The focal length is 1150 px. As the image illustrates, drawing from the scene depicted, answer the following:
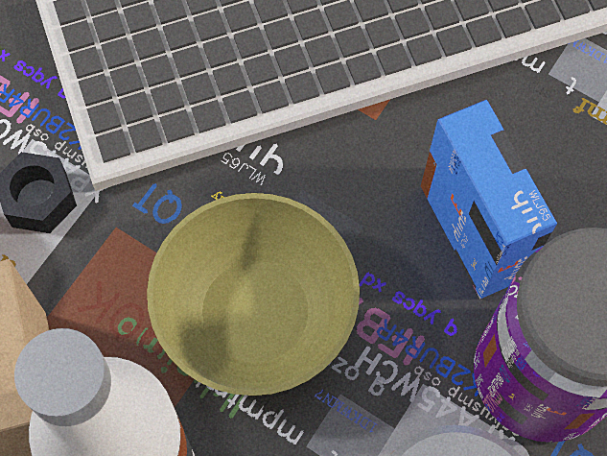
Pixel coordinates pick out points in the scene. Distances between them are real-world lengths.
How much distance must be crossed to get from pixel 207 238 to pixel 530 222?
17.6 cm

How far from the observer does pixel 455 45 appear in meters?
0.676

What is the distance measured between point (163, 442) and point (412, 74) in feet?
0.984

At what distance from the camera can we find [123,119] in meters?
0.660

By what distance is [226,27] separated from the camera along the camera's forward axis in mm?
683

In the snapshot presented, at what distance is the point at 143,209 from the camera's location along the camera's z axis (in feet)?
2.147

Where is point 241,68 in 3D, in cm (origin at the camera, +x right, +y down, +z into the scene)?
(-3.7, -9.3, 67.2)

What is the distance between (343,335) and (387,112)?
6.12 inches

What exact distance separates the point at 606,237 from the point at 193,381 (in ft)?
0.771

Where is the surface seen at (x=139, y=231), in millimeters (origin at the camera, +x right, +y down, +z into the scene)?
(-93, 2, 649)

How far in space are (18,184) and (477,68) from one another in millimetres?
276

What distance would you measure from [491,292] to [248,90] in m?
0.180

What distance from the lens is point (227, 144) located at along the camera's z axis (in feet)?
2.165

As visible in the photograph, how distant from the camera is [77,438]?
412 millimetres

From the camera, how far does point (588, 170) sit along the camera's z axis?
2.185 ft

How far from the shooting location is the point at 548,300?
50.1cm

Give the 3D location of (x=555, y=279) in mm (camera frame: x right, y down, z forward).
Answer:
(111, 23, 505)

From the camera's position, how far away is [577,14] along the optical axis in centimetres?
68.5
